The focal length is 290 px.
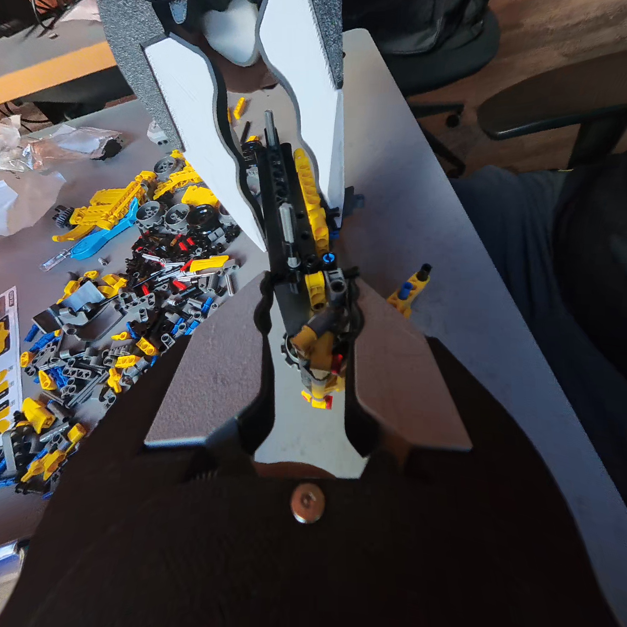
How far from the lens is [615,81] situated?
325 mm

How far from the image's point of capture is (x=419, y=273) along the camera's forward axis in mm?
144

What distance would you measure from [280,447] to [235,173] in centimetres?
16.8

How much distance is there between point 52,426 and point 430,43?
3.508 feet

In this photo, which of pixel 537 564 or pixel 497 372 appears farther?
pixel 497 372

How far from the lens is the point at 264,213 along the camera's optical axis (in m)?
0.156

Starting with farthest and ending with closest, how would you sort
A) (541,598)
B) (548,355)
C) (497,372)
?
1. (548,355)
2. (497,372)
3. (541,598)

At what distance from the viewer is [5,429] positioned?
24.1 cm

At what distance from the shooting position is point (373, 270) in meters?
0.240

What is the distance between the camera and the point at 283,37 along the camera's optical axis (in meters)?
0.116

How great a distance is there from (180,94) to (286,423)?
0.636 feet

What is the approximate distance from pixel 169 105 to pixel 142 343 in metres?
0.186

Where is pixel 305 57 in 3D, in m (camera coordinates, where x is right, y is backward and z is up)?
(-0.003, -0.119, 0.110)

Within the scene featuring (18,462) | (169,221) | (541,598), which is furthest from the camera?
(169,221)

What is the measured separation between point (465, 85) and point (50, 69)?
169.4 cm

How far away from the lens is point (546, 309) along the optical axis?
0.293 metres

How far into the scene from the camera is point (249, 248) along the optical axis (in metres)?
0.280

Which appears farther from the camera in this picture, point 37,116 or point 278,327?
point 37,116

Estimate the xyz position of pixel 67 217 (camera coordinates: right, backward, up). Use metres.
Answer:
(-0.301, -0.342, 0.118)

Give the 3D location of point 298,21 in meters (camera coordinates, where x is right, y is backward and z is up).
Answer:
(-0.006, -0.113, 0.120)

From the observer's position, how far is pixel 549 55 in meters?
1.384

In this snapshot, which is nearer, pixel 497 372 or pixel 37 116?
pixel 497 372

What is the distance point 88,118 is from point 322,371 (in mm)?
679
